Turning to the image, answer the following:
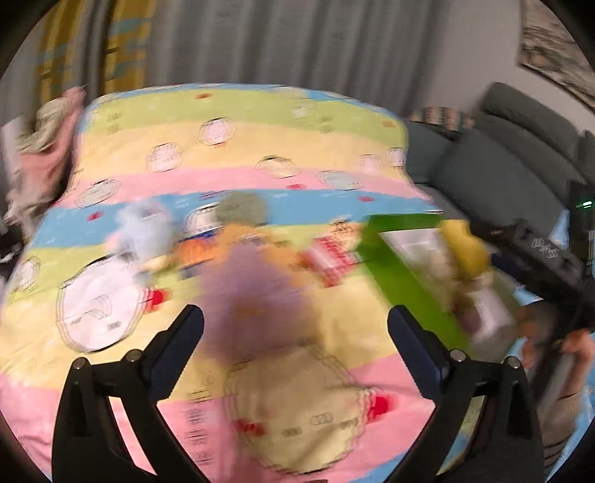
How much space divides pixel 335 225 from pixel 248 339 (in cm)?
22.1

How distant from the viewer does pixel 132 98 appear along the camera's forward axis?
14.77 inches

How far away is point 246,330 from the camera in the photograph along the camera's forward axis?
0.749 feet

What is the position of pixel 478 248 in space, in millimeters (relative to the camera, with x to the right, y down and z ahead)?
(238, 7, 234)

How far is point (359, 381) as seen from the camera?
20.1 cm

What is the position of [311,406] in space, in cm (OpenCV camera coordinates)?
(1.2, 15.4, 17.6)

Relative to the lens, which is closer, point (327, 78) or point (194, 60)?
point (194, 60)

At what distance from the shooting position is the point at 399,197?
22.37 inches

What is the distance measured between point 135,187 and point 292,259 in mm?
377

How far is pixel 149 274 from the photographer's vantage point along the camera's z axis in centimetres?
24.1

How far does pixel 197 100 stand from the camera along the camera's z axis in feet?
1.43

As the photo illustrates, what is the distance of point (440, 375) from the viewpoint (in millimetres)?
57

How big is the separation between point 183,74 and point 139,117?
440 millimetres

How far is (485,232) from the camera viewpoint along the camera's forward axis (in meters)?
0.15

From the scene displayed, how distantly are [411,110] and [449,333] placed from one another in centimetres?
144.1

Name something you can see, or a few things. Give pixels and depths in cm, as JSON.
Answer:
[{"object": "striped blanket", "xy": [238, 141], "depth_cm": 50.5}, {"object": "box", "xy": [402, 275], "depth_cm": 25.6}]

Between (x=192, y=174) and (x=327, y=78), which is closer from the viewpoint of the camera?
(x=192, y=174)

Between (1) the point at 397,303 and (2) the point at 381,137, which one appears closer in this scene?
(1) the point at 397,303
